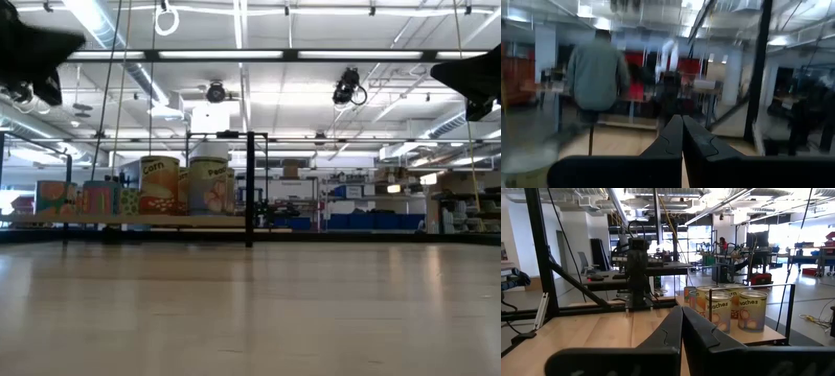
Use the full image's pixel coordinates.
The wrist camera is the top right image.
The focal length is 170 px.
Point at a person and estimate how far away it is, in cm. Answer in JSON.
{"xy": [597, 73], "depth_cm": 184.1}
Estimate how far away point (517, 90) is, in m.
3.74
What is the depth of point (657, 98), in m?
0.61
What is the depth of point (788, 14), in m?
4.01
